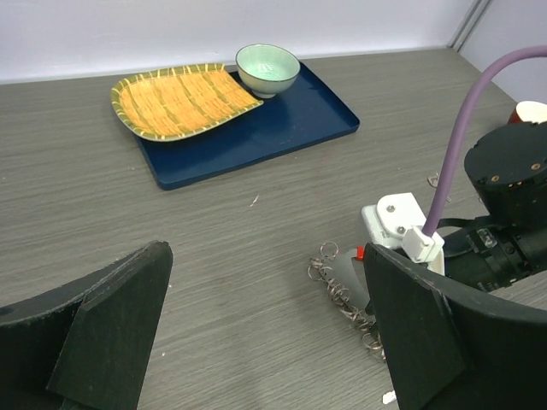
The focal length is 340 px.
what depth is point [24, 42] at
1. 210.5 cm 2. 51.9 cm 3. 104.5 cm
2.
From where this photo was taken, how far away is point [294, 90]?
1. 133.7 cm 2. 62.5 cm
2.
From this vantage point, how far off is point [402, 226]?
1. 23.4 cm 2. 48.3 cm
1.
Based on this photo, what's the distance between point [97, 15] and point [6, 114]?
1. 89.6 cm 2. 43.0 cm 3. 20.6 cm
3.
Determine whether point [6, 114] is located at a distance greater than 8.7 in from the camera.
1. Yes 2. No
1.
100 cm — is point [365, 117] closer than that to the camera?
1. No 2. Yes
2.
